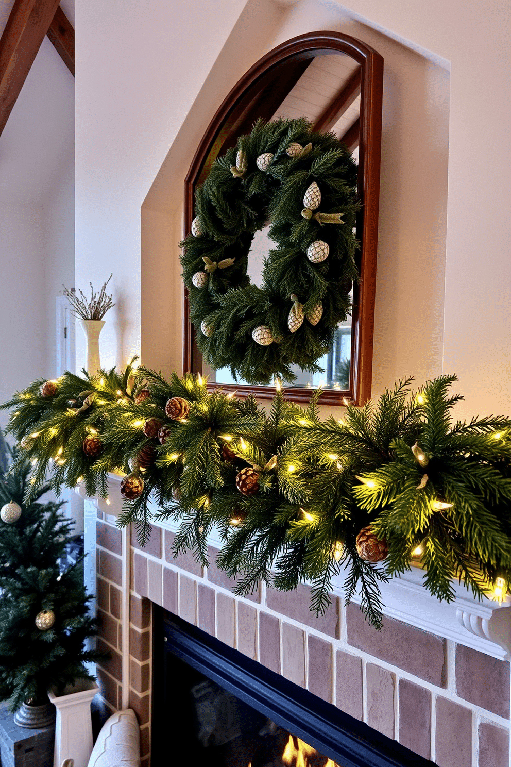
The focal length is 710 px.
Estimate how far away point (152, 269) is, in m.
2.05
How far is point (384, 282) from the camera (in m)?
1.53
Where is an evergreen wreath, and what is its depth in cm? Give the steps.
Location: (298, 256)
Endpoints: (252, 383), (295, 120)
Size in pixels = sqrt((295 - 252)^2 + (383 - 120)^2) = 266 px
Actual size: about 58.7 cm
Distance = focal length * actual size / size in pixels = 710 * 58.7 / 266 = 156.7 cm
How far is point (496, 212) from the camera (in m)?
1.28
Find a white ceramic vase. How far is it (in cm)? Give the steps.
Location: (92, 344)
Endpoints: (92, 320), (92, 374)
Size in pixels = 374 - 320 = 54 px
Actual size: about 16.2 cm
Distance = focal length * actual size / size in pixels = 710 * 16.2 / 54 = 213.0 cm
